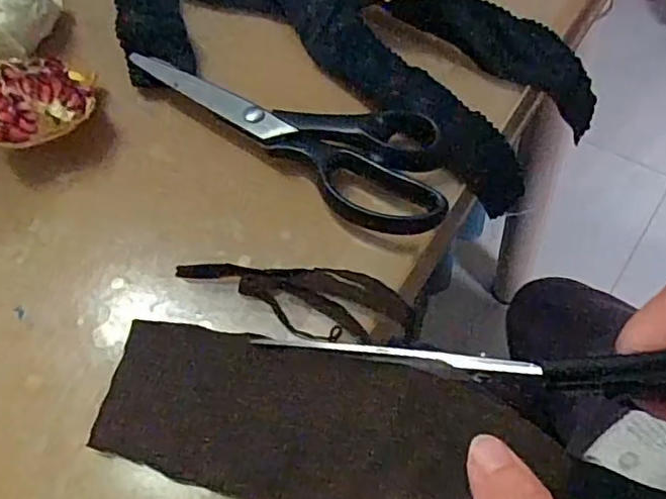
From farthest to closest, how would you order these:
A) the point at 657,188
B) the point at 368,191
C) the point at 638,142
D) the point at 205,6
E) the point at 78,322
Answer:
the point at 638,142, the point at 657,188, the point at 205,6, the point at 368,191, the point at 78,322

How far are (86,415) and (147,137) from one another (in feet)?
0.54

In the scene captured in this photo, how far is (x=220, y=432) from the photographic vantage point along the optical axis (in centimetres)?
26.5

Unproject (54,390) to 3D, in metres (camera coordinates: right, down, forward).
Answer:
(-0.125, 0.064, 0.287)

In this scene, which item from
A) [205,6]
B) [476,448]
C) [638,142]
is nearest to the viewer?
[476,448]

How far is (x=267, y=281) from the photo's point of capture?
299mm

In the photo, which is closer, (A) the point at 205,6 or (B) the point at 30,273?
(B) the point at 30,273

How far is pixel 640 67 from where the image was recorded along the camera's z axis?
4.426 feet

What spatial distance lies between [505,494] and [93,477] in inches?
6.78

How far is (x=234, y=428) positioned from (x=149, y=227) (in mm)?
120

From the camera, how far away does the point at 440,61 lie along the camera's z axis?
37.3 cm

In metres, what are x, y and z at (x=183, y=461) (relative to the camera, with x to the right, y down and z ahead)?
(-0.062, 0.088, 0.262)

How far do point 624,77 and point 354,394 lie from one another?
1338 millimetres

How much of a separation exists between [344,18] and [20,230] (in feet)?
0.72

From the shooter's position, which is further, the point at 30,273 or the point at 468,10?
the point at 468,10

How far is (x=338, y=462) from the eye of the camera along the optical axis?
24.5 centimetres

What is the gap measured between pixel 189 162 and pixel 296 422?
167mm

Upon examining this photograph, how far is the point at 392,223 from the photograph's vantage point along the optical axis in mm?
305

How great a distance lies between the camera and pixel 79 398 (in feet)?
0.93

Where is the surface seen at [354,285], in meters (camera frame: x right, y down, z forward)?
(0.010, 0.017, 0.296)

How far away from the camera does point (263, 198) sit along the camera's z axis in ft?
1.10

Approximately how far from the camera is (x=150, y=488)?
260 millimetres
